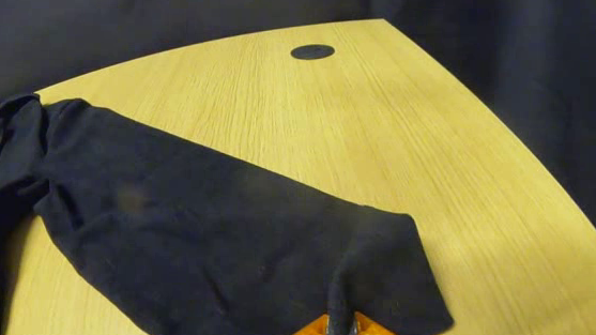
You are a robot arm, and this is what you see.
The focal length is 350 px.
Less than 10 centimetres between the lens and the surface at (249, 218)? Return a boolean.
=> false
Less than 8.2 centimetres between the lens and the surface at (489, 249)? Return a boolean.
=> false
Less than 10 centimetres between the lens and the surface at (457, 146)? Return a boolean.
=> false
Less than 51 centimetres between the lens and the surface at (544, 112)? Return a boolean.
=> false
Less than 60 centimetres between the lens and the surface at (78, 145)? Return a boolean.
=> true
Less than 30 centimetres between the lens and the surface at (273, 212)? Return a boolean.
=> true
